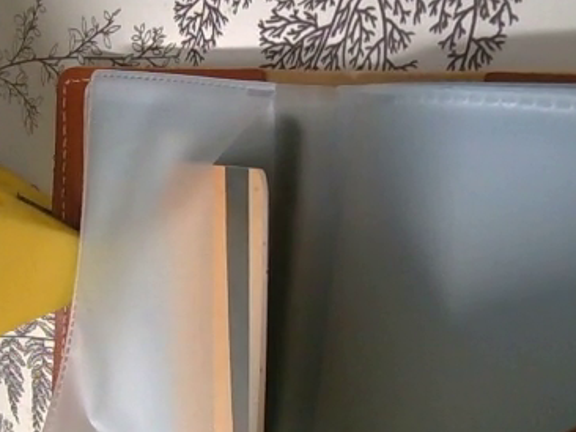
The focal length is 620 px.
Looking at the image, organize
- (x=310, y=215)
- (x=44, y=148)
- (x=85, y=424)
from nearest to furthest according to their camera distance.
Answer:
(x=310, y=215) < (x=85, y=424) < (x=44, y=148)

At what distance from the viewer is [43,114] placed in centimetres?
16.2

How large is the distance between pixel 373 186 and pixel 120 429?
0.256 ft

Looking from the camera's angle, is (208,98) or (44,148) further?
(44,148)

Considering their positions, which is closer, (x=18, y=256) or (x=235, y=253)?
(x=235, y=253)

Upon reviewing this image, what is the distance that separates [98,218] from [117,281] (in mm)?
14

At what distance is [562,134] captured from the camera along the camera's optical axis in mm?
83

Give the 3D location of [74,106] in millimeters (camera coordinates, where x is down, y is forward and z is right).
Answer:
(-26, 142, -50)

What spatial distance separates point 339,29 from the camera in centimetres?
10.7

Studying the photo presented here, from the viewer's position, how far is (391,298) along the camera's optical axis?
0.327 ft

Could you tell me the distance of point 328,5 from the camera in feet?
0.355

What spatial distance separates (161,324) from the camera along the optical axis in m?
0.122

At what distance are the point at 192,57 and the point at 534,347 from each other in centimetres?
8.5

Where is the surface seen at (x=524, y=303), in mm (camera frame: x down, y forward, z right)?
(12, 87, 33)

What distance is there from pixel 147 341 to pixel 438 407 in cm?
6.0

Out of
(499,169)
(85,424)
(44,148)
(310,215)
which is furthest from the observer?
(44,148)

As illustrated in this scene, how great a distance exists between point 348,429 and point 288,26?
73 millimetres

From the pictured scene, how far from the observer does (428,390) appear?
0.096 m

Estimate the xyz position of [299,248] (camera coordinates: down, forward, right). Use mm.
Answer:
(6, 111, 2)

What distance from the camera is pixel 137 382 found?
12.6 cm

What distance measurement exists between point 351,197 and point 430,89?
2.1 centimetres

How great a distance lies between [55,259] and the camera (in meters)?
0.134

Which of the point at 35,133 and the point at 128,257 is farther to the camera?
the point at 35,133
